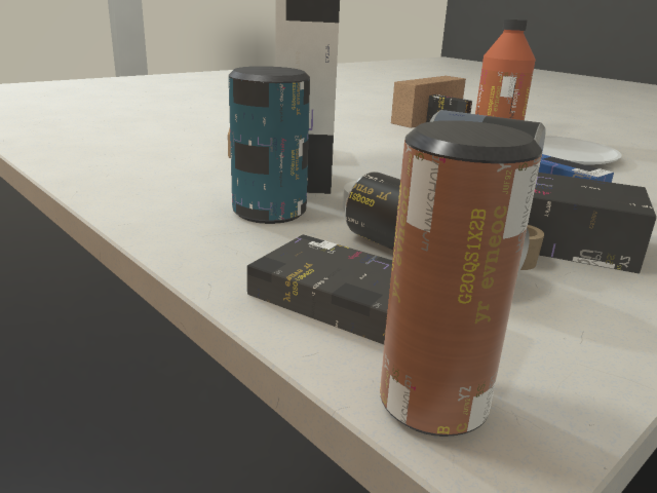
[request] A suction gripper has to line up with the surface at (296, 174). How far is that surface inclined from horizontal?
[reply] around 90 deg
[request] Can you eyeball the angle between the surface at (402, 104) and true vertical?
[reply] around 0 deg
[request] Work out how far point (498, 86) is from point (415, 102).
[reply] around 0.128 meters
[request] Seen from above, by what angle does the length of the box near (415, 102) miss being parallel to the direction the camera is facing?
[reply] around 43 deg
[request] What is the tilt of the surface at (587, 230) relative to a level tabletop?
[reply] around 90 deg
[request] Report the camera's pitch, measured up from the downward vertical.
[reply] around 66 deg
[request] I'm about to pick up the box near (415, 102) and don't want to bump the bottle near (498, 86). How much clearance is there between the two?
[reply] around 0.079 meters
